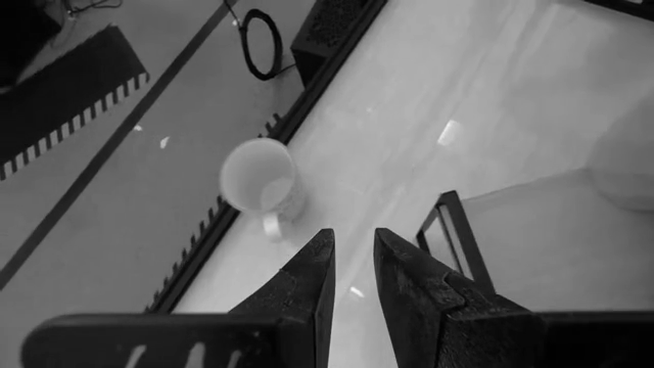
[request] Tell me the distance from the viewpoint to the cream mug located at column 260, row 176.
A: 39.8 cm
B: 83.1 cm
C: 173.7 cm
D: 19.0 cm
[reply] A
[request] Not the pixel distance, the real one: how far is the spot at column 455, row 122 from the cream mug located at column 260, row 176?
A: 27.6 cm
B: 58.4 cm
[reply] A
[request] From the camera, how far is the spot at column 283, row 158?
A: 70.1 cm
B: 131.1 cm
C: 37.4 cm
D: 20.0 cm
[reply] C
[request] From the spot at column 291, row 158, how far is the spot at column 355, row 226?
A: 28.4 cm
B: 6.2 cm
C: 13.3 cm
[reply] C
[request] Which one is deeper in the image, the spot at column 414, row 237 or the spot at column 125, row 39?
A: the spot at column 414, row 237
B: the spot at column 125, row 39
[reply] B
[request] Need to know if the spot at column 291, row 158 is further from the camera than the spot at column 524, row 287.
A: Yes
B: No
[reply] A
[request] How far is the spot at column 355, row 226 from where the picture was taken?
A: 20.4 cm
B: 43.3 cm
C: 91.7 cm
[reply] B
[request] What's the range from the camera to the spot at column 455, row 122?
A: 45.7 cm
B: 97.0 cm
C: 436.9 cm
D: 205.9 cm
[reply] A
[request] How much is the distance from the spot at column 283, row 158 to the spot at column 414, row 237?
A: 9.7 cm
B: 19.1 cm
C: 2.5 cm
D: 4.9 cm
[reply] B
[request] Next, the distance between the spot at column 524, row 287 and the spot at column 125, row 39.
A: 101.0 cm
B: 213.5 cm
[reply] B
